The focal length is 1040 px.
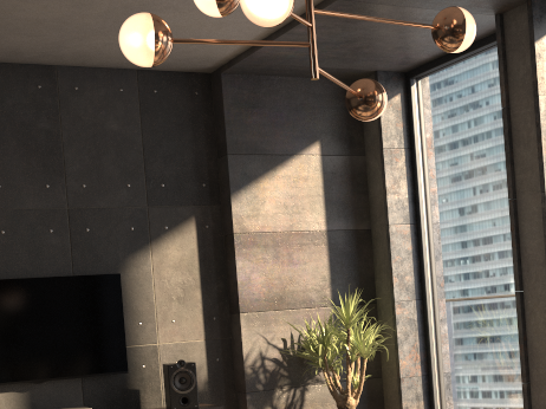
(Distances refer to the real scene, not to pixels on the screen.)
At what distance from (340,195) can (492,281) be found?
1.54m

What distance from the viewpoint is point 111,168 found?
7828mm

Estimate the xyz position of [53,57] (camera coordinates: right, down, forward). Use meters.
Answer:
(-1.49, -0.99, 7.56)

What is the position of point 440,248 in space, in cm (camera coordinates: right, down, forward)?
(129, 34, 801)

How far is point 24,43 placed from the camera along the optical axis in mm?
7161

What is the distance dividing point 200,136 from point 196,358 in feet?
5.54

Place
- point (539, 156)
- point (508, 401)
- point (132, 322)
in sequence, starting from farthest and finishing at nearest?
1. point (132, 322)
2. point (508, 401)
3. point (539, 156)

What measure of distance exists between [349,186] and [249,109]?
1.00 metres

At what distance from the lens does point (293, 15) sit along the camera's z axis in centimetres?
395

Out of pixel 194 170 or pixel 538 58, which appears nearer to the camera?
pixel 538 58

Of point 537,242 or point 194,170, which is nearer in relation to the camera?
point 537,242

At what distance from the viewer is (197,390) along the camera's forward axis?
735cm

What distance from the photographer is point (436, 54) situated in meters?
7.86

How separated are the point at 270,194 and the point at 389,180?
36.9 inches

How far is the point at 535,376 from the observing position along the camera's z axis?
257 inches

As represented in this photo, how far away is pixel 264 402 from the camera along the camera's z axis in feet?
25.8

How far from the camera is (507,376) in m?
7.24

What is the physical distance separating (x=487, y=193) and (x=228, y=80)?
7.01 feet

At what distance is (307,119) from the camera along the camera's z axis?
8329 millimetres

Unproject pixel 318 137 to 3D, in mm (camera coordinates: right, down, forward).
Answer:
(364, -520, 8351)

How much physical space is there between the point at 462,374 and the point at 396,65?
7.93 feet

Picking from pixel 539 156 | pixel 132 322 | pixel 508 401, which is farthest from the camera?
pixel 132 322
